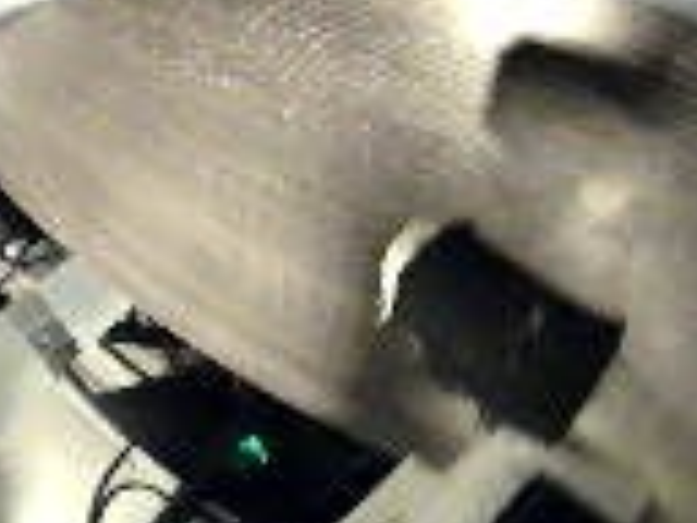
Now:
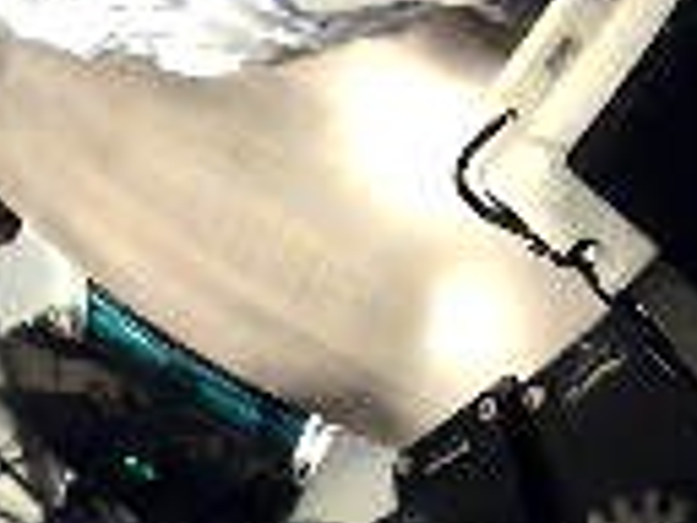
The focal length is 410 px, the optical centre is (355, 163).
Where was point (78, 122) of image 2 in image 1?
[56, 147]
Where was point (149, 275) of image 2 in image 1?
[181, 308]
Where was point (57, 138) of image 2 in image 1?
[49, 166]
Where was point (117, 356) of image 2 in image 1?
hidden
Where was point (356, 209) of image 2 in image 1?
hidden
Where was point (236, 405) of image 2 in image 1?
hidden
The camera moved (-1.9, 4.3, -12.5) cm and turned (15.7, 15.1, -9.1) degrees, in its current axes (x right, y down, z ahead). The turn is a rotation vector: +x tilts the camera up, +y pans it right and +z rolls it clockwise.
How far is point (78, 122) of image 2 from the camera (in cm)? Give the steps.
In image 1: (56, 147)
Lens distortion: too large to triangulate
Estimated depth ≈ 29.3 cm
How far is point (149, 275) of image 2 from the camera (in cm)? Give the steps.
In image 1: (181, 308)
Lens distortion: too large to triangulate
Estimated depth ≈ 30.1 cm
